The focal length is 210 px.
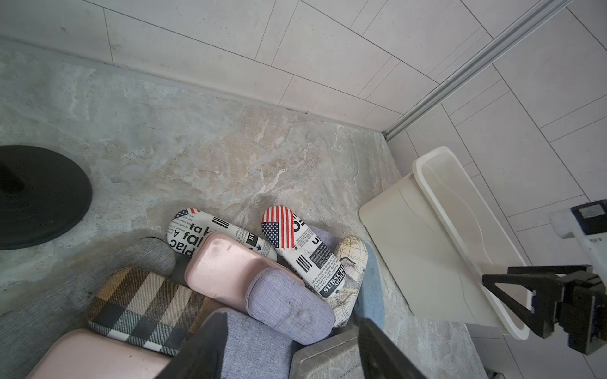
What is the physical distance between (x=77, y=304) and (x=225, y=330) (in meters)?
0.215

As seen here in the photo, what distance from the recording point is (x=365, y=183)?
568mm

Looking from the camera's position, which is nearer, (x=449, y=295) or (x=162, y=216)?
(x=162, y=216)

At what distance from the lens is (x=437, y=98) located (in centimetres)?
62.9

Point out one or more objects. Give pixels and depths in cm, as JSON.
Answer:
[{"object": "pink case", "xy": [227, 266], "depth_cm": 26.6}, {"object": "lavender case", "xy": [288, 301], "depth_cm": 26.5}]

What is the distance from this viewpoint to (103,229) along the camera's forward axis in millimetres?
260

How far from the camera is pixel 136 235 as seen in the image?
0.274 m

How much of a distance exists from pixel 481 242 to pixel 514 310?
25.3 centimetres

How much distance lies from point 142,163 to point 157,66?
192 mm

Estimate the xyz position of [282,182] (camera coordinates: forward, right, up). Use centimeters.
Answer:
(42.5, -2.6, 3.0)

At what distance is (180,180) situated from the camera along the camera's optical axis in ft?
1.076

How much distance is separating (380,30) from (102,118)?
51.4cm

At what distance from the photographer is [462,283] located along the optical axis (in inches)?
14.09

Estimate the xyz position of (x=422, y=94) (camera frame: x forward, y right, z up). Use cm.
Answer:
(62.8, 38.1, 29.1)

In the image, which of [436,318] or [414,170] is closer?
[414,170]

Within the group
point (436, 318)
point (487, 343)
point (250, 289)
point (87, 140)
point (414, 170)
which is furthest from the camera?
point (487, 343)

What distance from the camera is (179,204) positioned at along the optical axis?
314 mm

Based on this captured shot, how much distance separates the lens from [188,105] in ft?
1.259
